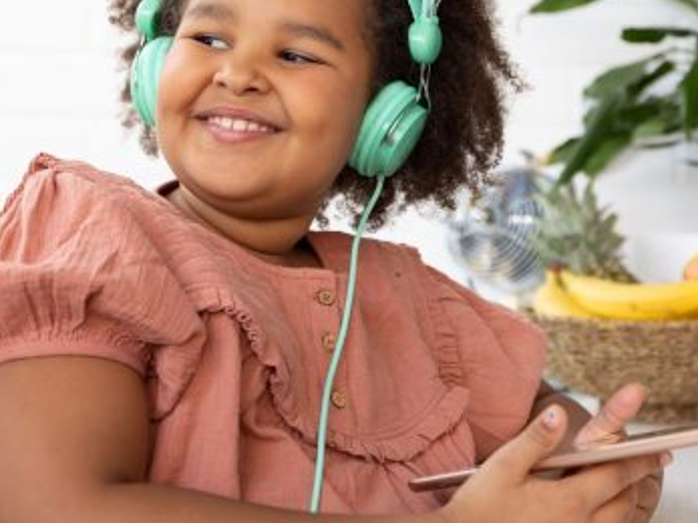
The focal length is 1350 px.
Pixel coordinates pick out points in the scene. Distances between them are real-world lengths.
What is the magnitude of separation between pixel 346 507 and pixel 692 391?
1.05m

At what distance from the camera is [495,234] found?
2.36 meters

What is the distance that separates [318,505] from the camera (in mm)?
930

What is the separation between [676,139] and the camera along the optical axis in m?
2.47

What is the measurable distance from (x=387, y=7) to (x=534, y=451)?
51 centimetres

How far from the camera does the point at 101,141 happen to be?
2448 millimetres

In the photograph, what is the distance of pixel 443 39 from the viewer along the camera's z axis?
1.33m

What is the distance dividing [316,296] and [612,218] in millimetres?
1138

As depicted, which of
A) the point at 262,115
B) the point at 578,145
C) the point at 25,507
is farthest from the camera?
the point at 578,145

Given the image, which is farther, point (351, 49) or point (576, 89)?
point (576, 89)

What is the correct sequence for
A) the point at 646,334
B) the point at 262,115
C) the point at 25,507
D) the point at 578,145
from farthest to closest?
the point at 578,145 → the point at 646,334 → the point at 262,115 → the point at 25,507

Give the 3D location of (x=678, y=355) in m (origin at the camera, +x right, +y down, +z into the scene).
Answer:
(0.45, 0.13, 1.85)

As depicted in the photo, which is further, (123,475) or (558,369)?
(558,369)

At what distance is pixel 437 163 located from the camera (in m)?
1.40

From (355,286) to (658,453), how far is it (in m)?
0.32

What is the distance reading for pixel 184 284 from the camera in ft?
3.01

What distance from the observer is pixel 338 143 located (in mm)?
1130

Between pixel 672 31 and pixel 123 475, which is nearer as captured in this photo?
pixel 123 475

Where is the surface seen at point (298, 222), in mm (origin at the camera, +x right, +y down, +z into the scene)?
(-43, -34, 1165)

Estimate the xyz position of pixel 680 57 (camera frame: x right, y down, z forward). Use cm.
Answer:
(62, -38, 251)

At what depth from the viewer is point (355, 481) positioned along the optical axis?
98 centimetres

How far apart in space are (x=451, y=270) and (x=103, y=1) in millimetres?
809

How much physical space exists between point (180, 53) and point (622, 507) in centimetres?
50
